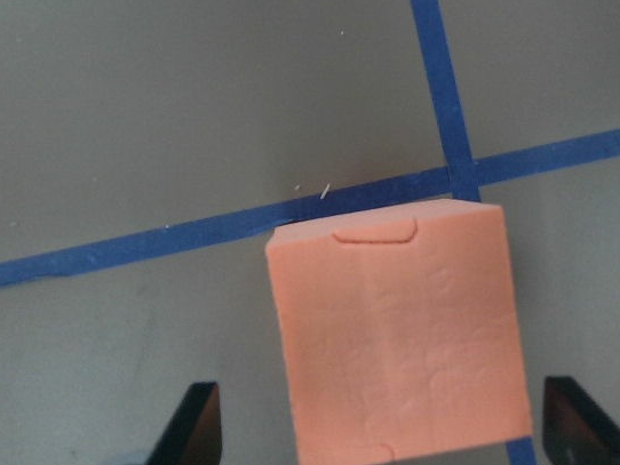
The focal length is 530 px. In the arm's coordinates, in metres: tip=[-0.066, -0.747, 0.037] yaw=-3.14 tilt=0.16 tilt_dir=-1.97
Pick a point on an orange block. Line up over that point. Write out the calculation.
Orange block: at (394, 336)
Where the gripper would land: (378, 391)
Offset right in the picture ≈ 0.001 m
Offset up in the picture ≈ 0.023 m
Picture right, in the arm's axes = (cos(yaw), sin(yaw)) = (cos(-3.14), sin(-3.14)) = (-1.000, -0.002)
Picture up, in the arm's axes = (-sin(yaw), cos(yaw)) = (0.002, -1.000)
Move = offset right * picture right + offset up * picture up = 0.001 * (-1.000, -0.002) + 0.023 * (0.002, -1.000) = (-0.001, -0.023) m
New position = tip + move = (-0.066, -0.747) + (-0.001, -0.023) = (-0.067, -0.770) m
Distance to move = sqrt((-0.001)^2 + (-0.023)^2) = 0.023 m
Lined up already (within 0.02 m)? 0.023 >= 0.02, so no
